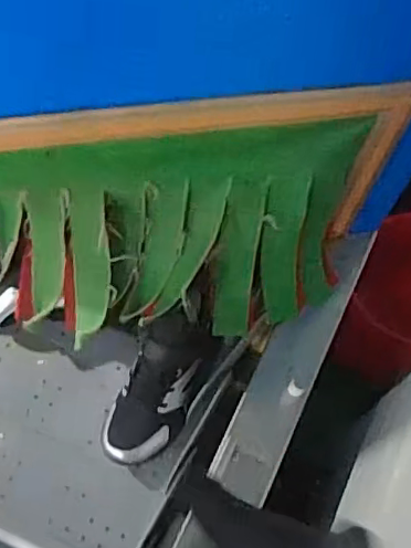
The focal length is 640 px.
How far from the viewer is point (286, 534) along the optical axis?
325 millimetres

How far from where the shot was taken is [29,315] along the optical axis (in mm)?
866

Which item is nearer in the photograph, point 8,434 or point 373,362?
point 8,434

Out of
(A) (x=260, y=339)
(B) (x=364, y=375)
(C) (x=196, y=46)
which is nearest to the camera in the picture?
(C) (x=196, y=46)

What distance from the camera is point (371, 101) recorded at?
76.2 cm

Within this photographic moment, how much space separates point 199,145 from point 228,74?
83mm

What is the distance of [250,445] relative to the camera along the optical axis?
2.657ft

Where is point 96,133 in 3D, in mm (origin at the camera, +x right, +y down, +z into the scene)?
(-127, -158, 769)

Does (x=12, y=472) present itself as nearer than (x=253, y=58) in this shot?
No

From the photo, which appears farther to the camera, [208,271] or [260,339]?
[260,339]

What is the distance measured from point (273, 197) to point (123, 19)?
0.873 ft

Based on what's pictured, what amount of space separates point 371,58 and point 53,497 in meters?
0.649

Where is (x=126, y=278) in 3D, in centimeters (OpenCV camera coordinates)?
(-10.8, 0.8, 87.6)

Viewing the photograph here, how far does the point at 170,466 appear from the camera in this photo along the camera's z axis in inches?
32.77

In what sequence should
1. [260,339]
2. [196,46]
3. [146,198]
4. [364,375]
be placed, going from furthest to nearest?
[364,375] → [260,339] → [146,198] → [196,46]

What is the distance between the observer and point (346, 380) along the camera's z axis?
1388 millimetres

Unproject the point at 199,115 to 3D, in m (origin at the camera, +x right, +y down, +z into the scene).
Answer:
(-0.010, -0.176, 0.782)

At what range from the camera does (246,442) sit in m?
0.812

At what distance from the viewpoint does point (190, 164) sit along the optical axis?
31.78 inches

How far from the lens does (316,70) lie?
2.436 ft

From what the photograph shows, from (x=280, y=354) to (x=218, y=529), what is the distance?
1.865 feet

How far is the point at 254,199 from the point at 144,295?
0.629 ft

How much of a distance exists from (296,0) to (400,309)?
3.194 feet
